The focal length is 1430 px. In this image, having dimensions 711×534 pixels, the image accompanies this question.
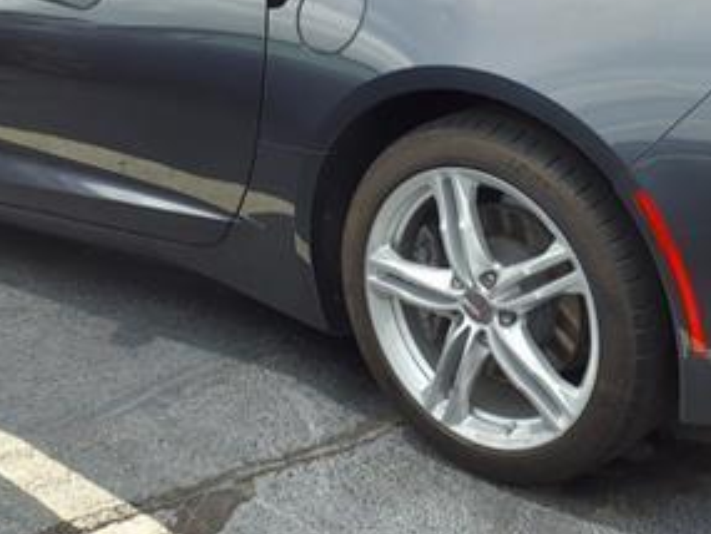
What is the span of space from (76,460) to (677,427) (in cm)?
125

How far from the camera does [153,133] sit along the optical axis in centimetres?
333

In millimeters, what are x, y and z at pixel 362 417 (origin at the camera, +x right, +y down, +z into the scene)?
(18, 332, 3193)

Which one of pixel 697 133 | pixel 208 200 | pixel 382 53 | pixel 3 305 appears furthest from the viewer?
pixel 3 305

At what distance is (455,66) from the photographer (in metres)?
2.65

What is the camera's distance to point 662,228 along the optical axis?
7.94 ft

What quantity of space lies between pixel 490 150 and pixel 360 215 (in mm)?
392

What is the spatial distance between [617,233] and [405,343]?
627 mm

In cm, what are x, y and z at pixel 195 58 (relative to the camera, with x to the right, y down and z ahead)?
(-35, -46, 318)

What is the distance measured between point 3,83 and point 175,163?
66 cm

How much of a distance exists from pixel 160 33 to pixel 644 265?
1314 mm

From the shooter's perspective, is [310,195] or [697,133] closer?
[697,133]

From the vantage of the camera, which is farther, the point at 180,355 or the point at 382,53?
the point at 180,355

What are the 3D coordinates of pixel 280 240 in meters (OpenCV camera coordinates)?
(-0.16, -0.06, 3.14)

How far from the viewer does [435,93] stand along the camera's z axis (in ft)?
9.10

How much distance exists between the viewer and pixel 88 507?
287 centimetres

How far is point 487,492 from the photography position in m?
2.86

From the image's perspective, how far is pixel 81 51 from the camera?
11.3ft

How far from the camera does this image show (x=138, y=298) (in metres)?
3.88

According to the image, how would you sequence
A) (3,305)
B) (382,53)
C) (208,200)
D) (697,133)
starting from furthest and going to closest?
(3,305) > (208,200) > (382,53) > (697,133)

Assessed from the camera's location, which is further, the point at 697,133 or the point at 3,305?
the point at 3,305

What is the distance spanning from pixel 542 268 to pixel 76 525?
1017 millimetres

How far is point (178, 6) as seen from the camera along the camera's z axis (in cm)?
322
